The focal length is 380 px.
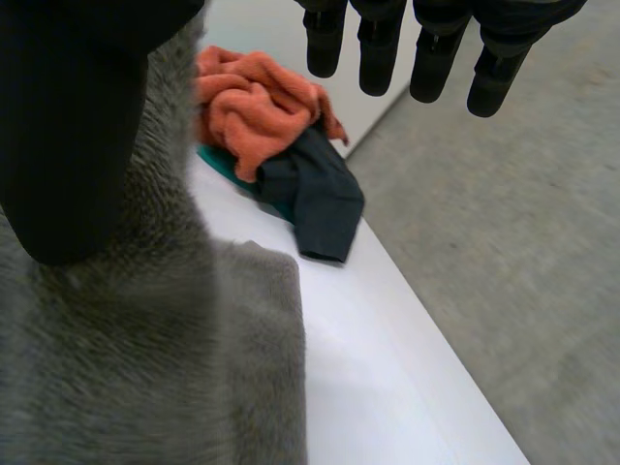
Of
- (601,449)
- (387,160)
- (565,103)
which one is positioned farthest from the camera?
(387,160)

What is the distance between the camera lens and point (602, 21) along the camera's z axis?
1.849 feet

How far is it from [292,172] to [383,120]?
1.557 feet

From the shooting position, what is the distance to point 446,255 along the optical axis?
622 millimetres

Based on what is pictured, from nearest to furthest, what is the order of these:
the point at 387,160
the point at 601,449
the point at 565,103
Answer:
the point at 601,449 → the point at 565,103 → the point at 387,160

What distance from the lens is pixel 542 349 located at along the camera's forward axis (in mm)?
478

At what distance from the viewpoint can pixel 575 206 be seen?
1.656 ft

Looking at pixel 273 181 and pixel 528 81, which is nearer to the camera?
pixel 273 181

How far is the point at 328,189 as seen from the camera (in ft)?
1.553

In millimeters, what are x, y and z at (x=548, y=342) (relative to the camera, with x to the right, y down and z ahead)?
(304, 142, 475)

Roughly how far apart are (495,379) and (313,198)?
34.5 centimetres

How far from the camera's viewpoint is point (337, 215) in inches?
19.14

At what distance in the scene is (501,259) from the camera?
0.554 metres

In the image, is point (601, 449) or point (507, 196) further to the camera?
point (507, 196)

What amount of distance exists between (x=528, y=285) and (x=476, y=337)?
10.2cm

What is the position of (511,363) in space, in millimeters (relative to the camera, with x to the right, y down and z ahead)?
(269, 177, 498)

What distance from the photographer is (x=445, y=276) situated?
0.612 m

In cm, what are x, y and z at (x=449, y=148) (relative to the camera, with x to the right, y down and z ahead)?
(25.8, -14.6, 69.1)

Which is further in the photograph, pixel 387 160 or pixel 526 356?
pixel 387 160

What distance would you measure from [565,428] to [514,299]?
0.521ft

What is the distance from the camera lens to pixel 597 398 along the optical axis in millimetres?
424

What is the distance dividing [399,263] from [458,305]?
136mm

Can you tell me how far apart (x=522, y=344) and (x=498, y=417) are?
0.323 ft
